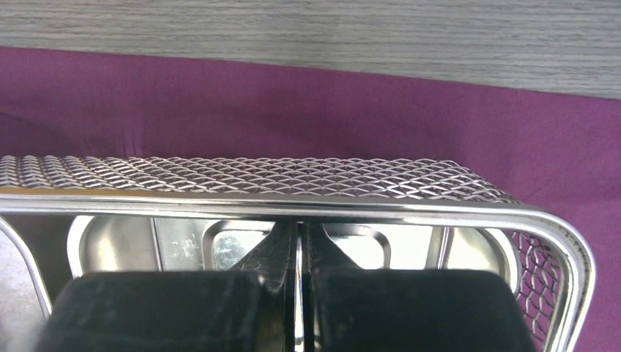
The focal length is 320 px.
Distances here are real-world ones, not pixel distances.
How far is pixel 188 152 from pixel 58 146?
0.065m

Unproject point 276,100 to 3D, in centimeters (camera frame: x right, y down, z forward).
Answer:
(-1.3, -3.5, 14.1)

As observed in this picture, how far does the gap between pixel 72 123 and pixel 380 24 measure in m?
0.147

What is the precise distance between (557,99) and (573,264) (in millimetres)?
85

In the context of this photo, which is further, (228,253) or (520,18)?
(228,253)

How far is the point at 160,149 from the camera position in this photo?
15.1 cm

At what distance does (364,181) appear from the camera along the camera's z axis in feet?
0.347

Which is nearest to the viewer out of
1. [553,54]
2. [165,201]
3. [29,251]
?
[165,201]

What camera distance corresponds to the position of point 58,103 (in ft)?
0.479

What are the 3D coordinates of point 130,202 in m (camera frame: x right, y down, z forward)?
(-0.047, 0.006, 0.084)

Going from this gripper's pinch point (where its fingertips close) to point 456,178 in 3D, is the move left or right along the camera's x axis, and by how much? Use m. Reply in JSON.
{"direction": "right", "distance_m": 0.056}

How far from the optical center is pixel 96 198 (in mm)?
84

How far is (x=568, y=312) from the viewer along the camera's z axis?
0.296ft

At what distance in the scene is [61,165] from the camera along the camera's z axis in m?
0.126

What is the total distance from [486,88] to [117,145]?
0.171 meters

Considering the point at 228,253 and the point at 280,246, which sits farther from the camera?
the point at 228,253

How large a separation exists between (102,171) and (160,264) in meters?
0.064

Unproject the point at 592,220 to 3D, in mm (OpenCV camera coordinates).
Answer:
(139, 20, 152)

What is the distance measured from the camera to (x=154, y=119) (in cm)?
14.6

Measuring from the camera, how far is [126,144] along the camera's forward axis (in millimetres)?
151

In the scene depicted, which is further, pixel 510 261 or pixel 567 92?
pixel 567 92

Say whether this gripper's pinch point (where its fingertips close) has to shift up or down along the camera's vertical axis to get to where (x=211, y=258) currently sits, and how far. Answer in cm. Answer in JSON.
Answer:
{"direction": "down", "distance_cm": 2.2}

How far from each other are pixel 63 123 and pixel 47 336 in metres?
0.155

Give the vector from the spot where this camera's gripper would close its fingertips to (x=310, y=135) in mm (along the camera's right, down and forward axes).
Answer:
(5, -39, -4)

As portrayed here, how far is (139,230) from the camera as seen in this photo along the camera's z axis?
145 millimetres

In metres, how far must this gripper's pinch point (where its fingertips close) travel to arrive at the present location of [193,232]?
0.053

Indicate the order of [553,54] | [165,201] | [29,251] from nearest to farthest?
1. [165,201]
2. [29,251]
3. [553,54]
